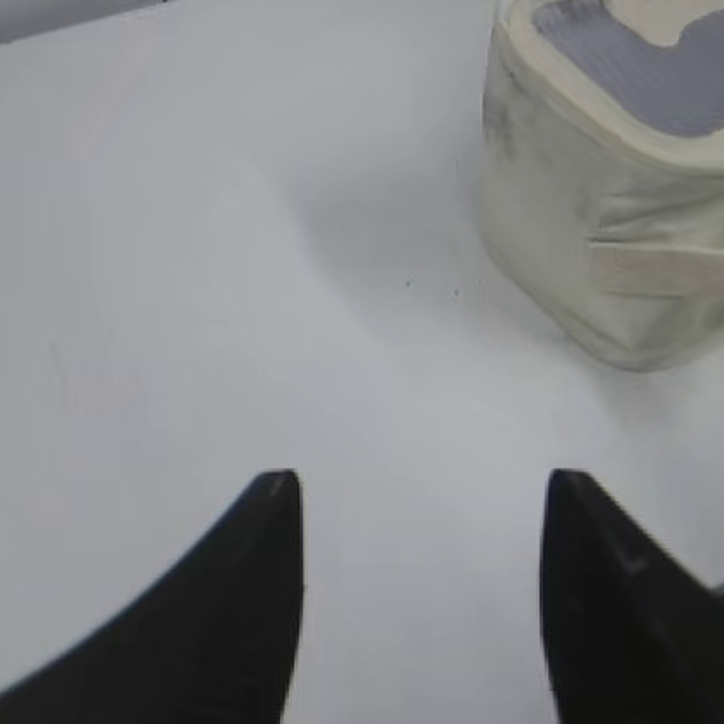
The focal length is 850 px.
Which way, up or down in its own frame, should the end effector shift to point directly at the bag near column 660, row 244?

down

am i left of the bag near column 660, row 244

yes

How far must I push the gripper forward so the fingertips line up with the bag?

0.263 m

